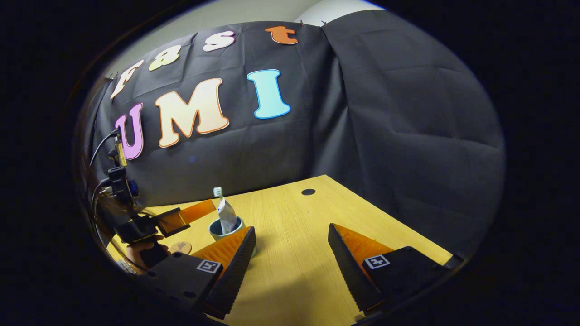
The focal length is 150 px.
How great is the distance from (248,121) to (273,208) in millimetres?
429

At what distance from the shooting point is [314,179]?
643mm

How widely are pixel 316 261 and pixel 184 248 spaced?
1.110 ft

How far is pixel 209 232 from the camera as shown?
0.337 meters

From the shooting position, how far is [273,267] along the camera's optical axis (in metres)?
0.215

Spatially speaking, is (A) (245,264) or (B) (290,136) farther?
(B) (290,136)

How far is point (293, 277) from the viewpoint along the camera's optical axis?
0.185 m

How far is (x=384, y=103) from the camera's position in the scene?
47.3 cm

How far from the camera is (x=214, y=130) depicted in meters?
0.563

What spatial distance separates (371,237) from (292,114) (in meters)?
0.609

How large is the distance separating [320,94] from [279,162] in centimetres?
43.5

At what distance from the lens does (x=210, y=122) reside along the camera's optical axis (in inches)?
21.67

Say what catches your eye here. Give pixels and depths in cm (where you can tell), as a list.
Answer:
- round brown coaster (180, 247)
- toothpaste (226, 214): 23.4 cm

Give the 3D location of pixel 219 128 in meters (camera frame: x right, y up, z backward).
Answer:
(-0.310, 0.194, -0.569)

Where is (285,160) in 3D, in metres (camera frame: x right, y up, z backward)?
(-0.019, 0.037, -0.664)

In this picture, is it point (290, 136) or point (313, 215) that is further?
point (290, 136)

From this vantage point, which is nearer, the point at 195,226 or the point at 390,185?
the point at 195,226

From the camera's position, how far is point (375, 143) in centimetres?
58.7
